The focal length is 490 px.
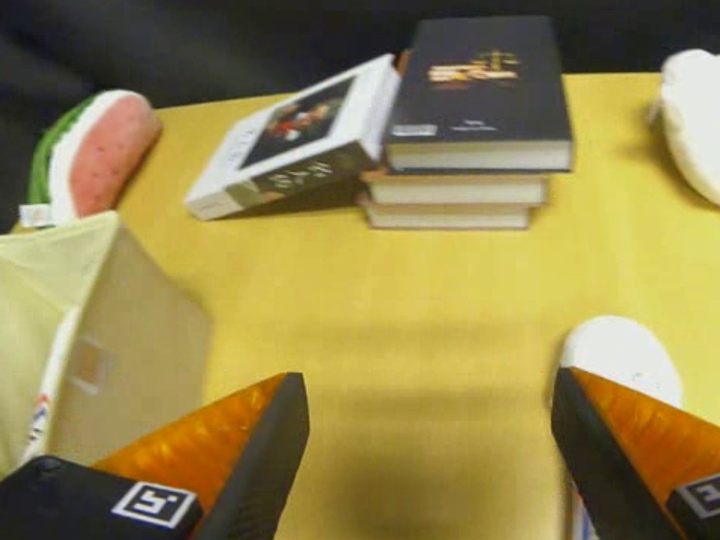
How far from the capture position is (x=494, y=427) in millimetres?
344

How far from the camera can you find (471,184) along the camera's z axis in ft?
1.385

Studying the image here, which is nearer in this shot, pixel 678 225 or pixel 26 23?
pixel 678 225

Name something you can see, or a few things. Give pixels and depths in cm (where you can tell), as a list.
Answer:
- wooden table (435, 302): 43.0 cm
- cream fabric storage box (58, 349)
- watermelon-slice plush (100, 153): 59.8 cm

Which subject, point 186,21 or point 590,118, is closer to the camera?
point 590,118

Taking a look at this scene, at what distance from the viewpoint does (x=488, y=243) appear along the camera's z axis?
0.456 metres

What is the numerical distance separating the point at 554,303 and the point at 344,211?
25.0 centimetres

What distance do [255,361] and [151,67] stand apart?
26.96 inches

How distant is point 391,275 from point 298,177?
0.141 m

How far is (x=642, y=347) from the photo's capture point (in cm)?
30.9

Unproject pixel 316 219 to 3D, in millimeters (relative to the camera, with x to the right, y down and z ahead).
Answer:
(-48, -62, 535)

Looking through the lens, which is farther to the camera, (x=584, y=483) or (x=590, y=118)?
(x=590, y=118)

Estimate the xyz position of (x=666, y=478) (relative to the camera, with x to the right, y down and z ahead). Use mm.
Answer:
(60, 54, 80)

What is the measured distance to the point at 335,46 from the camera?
723mm

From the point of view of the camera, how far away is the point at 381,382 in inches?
15.52

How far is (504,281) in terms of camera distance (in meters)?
0.425

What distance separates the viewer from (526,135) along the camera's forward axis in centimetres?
36.8

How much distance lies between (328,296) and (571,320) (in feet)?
0.717
